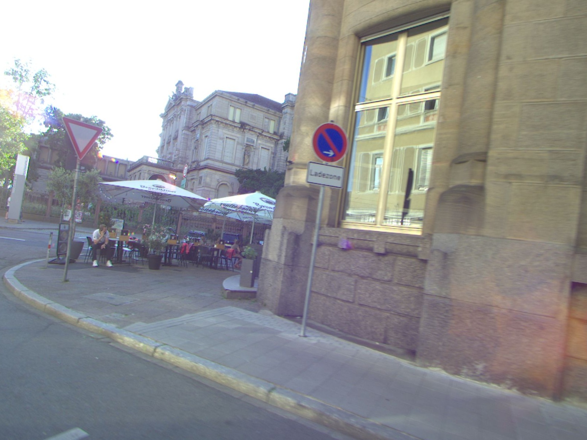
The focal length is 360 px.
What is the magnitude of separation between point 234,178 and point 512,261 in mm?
39103

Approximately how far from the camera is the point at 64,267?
31.1 ft

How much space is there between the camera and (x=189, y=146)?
153 ft

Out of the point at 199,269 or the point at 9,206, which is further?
the point at 9,206

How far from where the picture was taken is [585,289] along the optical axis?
4412 mm

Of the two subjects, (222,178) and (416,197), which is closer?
(416,197)

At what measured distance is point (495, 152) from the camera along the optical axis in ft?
16.0

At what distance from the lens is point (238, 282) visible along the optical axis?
8776mm

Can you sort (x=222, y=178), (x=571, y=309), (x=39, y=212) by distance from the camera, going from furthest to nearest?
1. (x=222, y=178)
2. (x=39, y=212)
3. (x=571, y=309)

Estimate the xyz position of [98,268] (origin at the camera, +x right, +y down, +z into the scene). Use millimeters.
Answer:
(-5546, 1317, 10014)

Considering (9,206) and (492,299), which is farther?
(9,206)

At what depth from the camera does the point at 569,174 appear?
4.51 meters

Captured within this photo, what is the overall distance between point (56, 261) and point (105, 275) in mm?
2227

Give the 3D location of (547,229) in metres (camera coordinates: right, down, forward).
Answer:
(3.06, 0.11, 4.53)

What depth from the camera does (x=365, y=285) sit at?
605cm

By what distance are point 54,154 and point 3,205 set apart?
162 feet

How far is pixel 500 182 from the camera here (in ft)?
15.7

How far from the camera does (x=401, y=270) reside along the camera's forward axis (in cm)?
573

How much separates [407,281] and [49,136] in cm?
7198

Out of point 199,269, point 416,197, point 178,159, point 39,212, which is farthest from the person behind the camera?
point 178,159

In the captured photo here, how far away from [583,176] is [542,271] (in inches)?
46.5

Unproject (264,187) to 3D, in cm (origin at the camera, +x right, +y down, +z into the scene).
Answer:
(-309, -326, 3845)

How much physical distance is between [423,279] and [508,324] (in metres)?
1.25
